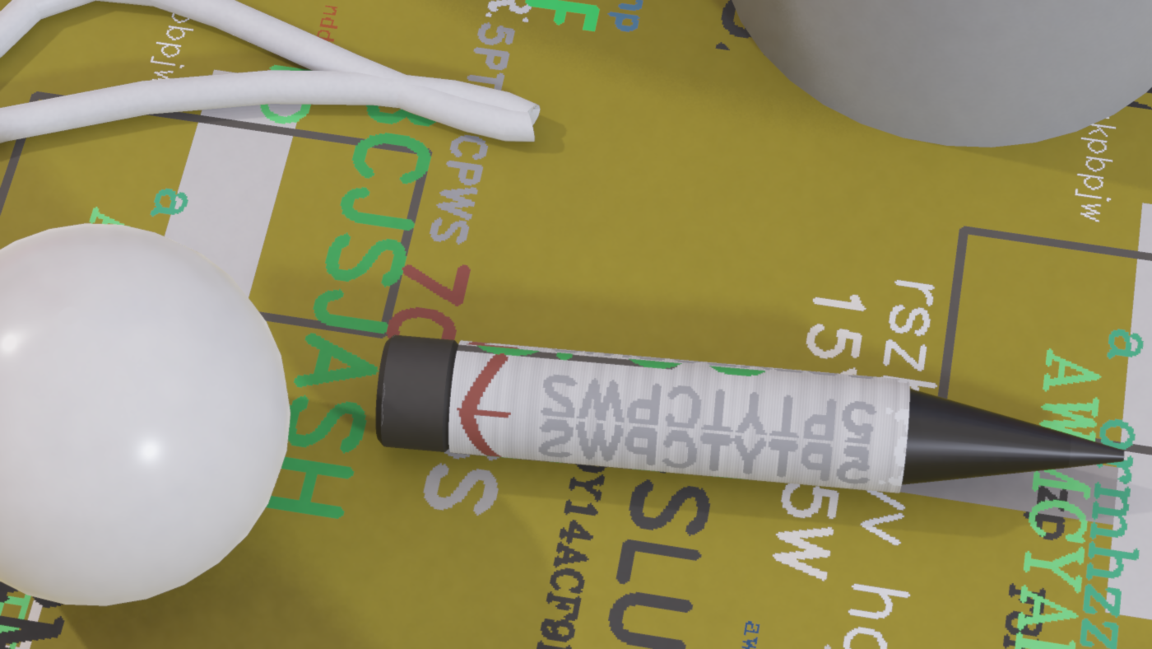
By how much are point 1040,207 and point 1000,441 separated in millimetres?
55

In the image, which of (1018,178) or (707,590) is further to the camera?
(1018,178)

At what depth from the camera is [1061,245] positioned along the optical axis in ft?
1.565

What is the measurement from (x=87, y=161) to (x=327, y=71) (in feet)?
0.142

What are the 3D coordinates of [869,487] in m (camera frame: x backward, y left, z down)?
(-0.445, -0.045, 0.025)

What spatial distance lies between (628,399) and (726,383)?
1.5 cm

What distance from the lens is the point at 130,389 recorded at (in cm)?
40.2

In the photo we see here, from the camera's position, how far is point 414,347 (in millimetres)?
448

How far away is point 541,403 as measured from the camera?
443 mm

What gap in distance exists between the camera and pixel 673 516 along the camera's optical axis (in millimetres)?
451

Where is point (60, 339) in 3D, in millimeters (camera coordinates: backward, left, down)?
(-403, 72, 2)

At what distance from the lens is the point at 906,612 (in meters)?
0.443

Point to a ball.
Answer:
[129,414]

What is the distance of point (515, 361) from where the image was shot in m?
0.446

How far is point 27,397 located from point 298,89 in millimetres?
104

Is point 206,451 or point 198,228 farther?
point 198,228

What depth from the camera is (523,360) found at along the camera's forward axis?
44.6 cm

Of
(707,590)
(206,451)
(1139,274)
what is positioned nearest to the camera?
(206,451)
